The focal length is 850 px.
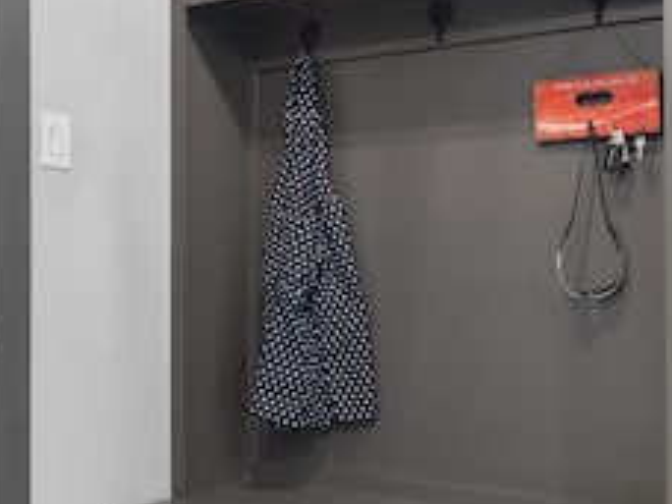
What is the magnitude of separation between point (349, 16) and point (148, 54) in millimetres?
515

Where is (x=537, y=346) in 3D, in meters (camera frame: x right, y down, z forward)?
(0.49, 0.23, 1.97)

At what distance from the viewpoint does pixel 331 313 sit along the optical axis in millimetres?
2157

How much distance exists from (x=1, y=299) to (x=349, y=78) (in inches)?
39.5

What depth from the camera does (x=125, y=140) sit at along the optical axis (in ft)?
7.00

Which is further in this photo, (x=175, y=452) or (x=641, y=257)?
(x=175, y=452)

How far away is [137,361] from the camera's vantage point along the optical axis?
215cm

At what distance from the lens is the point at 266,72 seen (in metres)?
2.39

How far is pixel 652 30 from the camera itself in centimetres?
182

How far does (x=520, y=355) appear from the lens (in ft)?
6.55

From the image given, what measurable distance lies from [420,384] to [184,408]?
60 cm

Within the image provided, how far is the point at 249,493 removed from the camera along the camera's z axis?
2254 mm

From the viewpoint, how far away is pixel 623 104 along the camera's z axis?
5.92ft

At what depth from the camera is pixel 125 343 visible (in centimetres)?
212

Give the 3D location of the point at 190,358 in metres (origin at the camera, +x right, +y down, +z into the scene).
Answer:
(-0.36, 0.27, 2.23)

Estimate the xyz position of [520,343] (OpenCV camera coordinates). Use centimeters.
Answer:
(45, 22, 200)

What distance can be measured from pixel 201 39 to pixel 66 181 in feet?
1.77

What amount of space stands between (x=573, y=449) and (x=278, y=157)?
3.61ft

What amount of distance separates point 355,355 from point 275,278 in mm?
283
